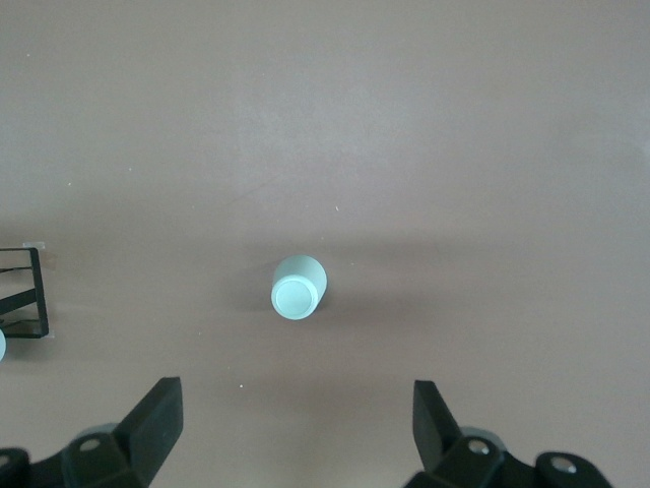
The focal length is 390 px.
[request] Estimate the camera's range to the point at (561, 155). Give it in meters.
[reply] 0.520 meters, roughly.
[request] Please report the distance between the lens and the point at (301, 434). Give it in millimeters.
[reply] About 594 millimeters from the camera.
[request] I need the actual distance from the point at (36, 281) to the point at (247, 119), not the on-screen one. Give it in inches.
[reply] About 15.0 inches, straight-line.
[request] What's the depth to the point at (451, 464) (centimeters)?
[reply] Looks like 10.0 centimeters.
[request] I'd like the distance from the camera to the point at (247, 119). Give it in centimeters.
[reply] The depth is 51.9 centimeters.
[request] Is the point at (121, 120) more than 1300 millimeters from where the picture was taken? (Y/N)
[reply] N
